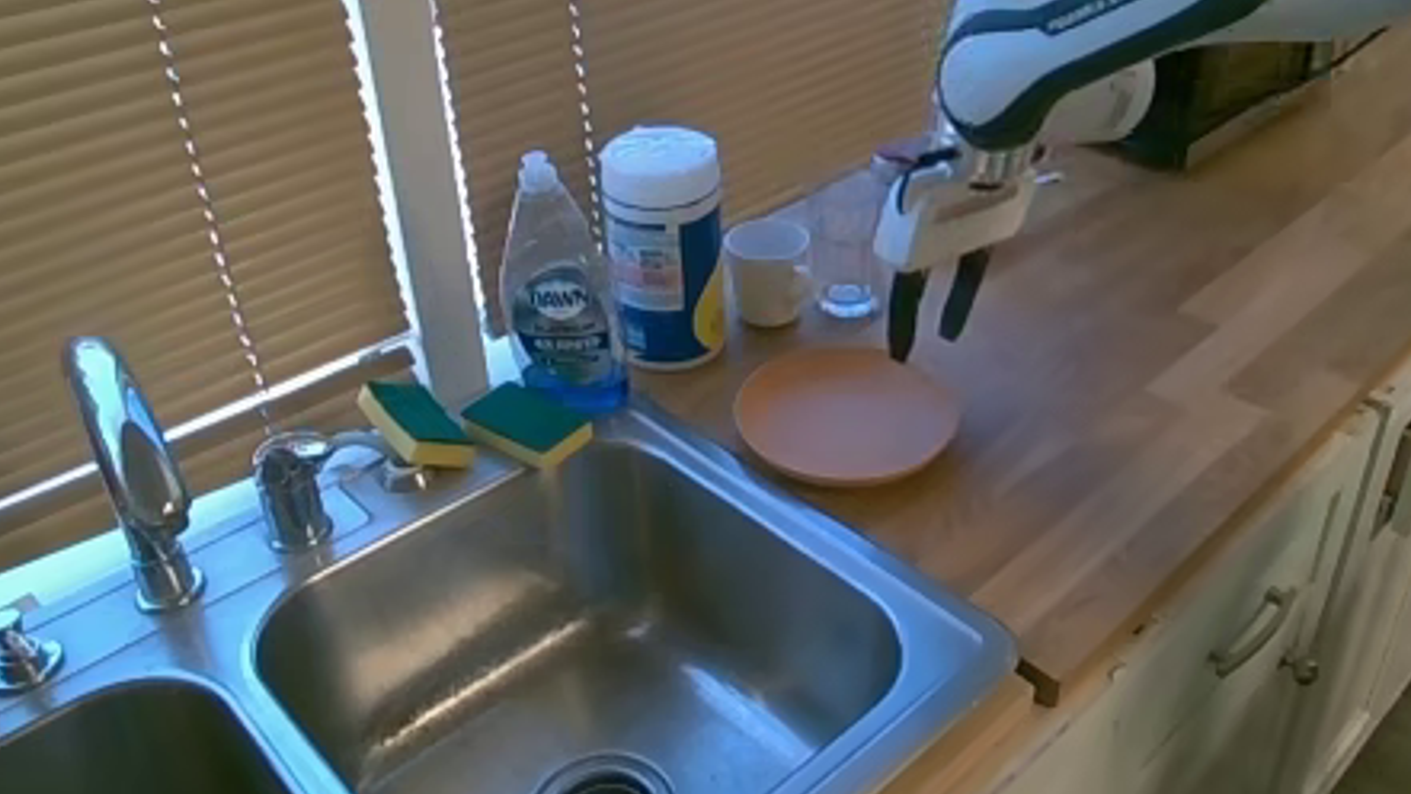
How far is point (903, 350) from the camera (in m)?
1.11
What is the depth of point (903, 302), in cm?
108.9
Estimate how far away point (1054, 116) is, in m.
0.91
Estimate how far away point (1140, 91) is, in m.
0.96
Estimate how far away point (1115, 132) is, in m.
0.98
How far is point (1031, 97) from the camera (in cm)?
88.4
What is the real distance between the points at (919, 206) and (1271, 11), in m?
0.31
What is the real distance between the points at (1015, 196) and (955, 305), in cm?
11.3
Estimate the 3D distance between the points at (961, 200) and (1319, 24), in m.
0.34
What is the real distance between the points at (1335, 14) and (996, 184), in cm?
33.9
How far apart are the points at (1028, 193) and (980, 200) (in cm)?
7.7
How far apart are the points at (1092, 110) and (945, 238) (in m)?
0.18
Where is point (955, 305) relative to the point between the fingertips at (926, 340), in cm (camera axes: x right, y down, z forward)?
2.9, -3.1, 2.0
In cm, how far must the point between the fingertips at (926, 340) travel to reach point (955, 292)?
5.4
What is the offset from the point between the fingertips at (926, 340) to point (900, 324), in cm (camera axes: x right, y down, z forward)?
-2.8, -1.6, -5.2
